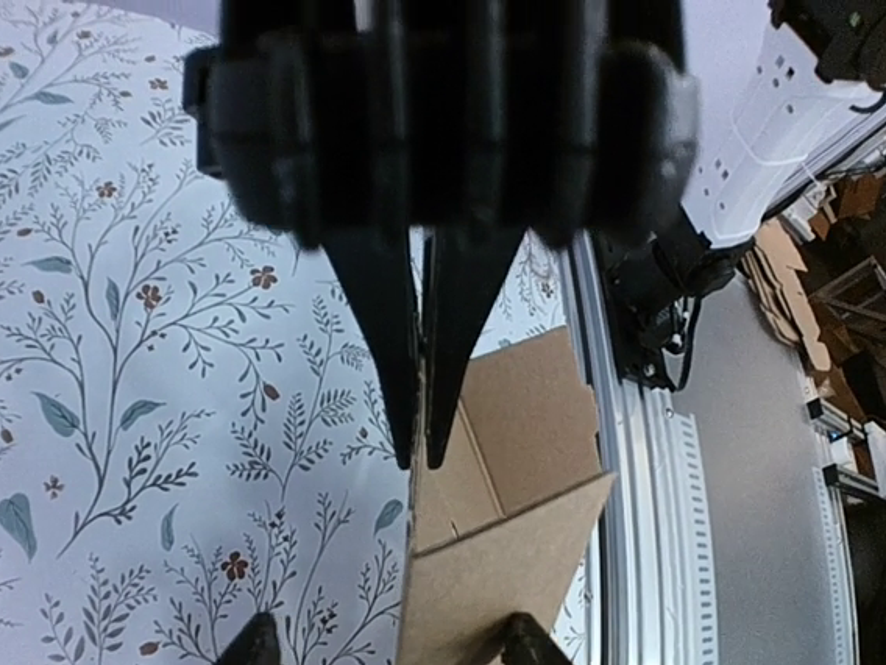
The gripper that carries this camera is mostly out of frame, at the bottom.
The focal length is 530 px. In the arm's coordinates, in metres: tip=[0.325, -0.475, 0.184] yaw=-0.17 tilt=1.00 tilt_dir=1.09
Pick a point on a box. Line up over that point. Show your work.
Box: pixel (474, 562)
Where the gripper would land: (393, 641)
Gap right in the image: about -0.001 m
Gap up in the image: about 0.012 m
Image right, in the arm's axes = (cos(yaw), sin(yaw)) = (cos(-0.17), sin(-0.17)) = (0.986, -0.169)
Image up, in the arm's axes = (-sin(yaw), cos(yaw)) = (0.169, 0.986)
Move = gap right * image right + gap up * image up = -0.001 * (0.986, -0.169) + 0.012 * (0.169, 0.986) = (0.001, 0.012) m
Target = tip + move = (0.325, -0.475) + (0.001, 0.012) = (0.326, -0.463) m
Distance to move = sqrt(0.001^2 + 0.012^2) = 0.012 m
Lined up before the move (within 0.02 m)? 0.012 < 0.02, so yes
